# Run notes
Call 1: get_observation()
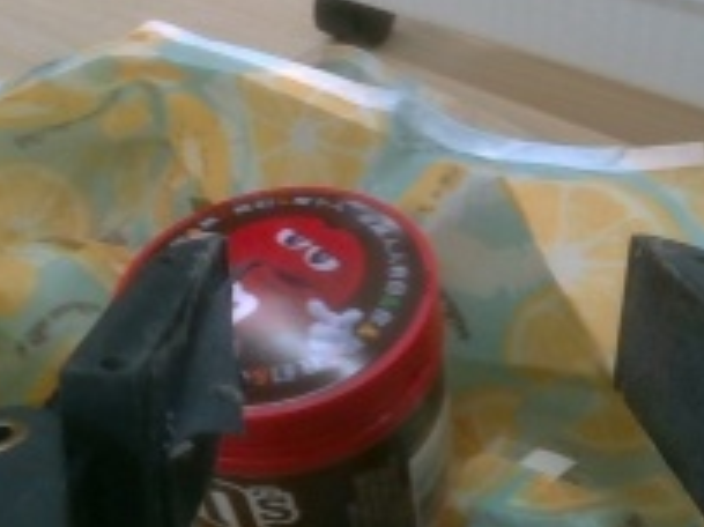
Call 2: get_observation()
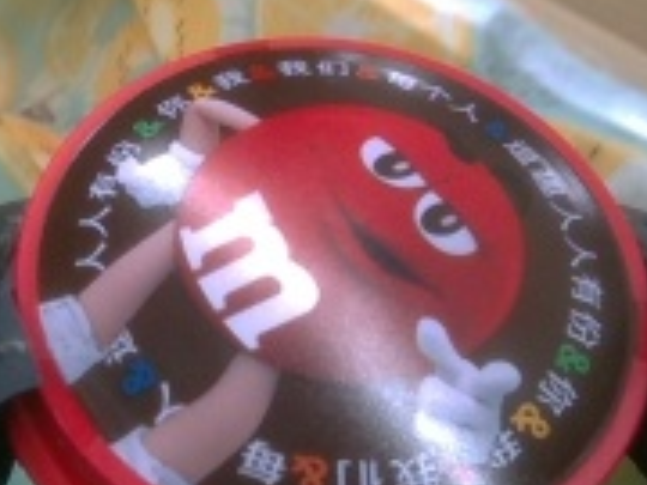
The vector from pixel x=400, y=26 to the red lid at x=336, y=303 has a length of 8.0 centimeters.
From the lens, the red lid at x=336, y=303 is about 7.4 centimeters away.
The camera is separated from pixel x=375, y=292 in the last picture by 7.6 centimeters.
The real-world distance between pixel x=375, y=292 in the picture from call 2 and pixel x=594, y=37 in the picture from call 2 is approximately 21.3 centimeters.
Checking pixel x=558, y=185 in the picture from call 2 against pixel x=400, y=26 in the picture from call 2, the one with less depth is pixel x=558, y=185 in the picture from call 2.
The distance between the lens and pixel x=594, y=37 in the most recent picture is 25.9 centimeters.
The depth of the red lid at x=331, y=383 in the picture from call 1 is 12.9 centimeters.
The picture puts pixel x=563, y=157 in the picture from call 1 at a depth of 16.6 centimeters.
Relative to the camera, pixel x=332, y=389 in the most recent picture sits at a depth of 7.0 centimeters.
